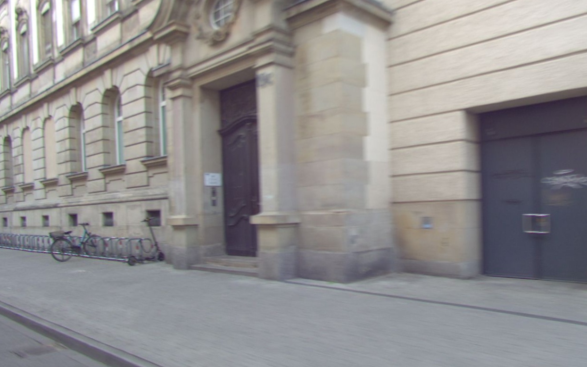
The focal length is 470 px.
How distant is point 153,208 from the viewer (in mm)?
14791

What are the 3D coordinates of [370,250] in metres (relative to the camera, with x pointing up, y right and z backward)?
(-1.24, 1.48, -8.87)

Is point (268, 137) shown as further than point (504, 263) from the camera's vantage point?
Yes

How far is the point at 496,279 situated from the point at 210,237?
6.76m

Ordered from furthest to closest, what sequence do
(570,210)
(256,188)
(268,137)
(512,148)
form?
(256,188)
(268,137)
(512,148)
(570,210)

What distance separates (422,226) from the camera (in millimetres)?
8873

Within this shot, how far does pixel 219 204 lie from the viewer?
1198cm

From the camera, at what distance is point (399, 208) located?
9300 mm

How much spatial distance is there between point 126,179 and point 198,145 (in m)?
6.11

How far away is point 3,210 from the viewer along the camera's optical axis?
2785 cm

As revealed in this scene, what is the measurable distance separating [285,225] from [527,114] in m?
4.89

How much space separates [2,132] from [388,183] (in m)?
26.1

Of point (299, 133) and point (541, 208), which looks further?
point (299, 133)

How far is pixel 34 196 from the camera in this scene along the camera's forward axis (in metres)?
24.2

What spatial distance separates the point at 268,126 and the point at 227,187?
312 centimetres

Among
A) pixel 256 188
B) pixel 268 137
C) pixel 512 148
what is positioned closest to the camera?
pixel 512 148

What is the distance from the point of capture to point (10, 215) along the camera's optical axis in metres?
26.4

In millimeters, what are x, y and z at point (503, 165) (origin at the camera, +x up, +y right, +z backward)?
(334, 3898, -8387)

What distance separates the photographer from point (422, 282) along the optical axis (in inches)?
322

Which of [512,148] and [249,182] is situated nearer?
[512,148]

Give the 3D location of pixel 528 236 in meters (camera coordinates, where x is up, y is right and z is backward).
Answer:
(-0.92, 4.23, -8.02)

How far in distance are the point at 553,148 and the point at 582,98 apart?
900mm

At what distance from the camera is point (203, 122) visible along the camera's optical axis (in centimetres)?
1184
